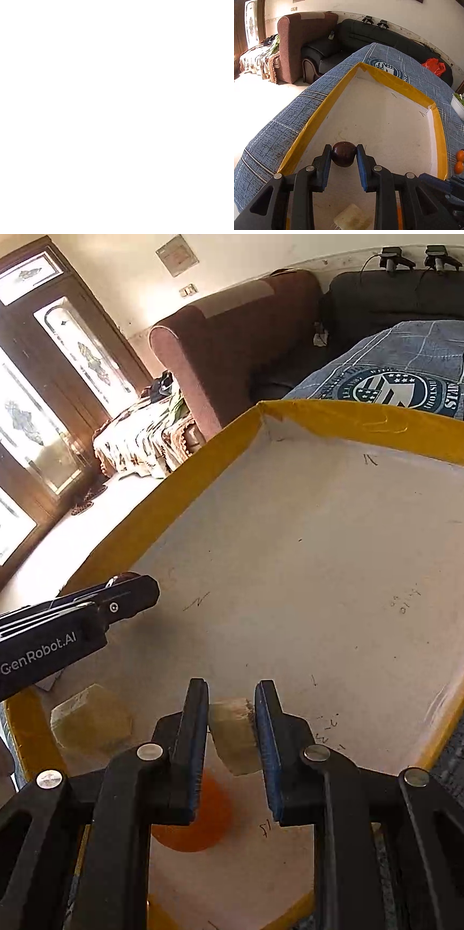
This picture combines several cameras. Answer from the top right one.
Input: Which of the two, the spot at (326, 160) or the spot at (348, 95), is further from the camera?
Output: spot at (348, 95)
Input: How far does the dark red plum seen at (343, 155) lie from the point of view of this shot? I need it in centimetres. Number only.
Output: 10.4
Input: From where this photo was taken, how far away is the spot at (358, 205)? I need it in centimetres. Number only.
Output: 10.0
Input: Which has the lower depth value, the spot at (364, 206) or the spot at (283, 182)?
Output: spot at (283, 182)
